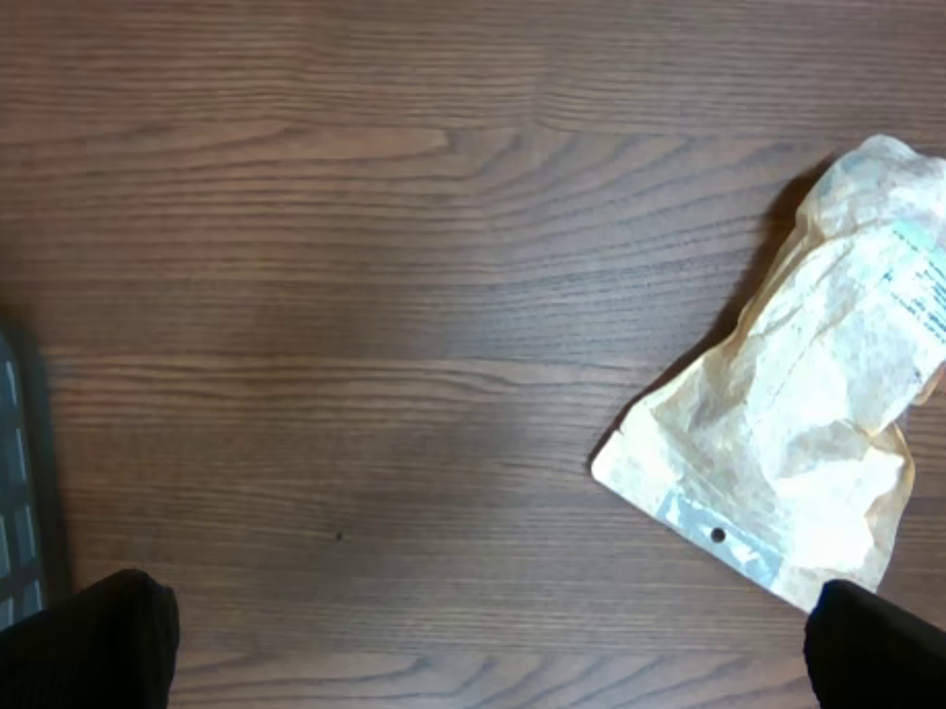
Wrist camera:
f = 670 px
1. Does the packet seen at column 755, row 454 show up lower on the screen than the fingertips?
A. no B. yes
A. no
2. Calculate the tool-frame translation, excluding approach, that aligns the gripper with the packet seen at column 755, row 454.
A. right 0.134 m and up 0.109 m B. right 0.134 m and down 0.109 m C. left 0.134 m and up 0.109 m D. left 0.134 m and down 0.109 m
B. right 0.134 m and down 0.109 m
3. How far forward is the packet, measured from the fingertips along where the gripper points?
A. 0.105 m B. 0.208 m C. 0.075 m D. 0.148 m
B. 0.208 m
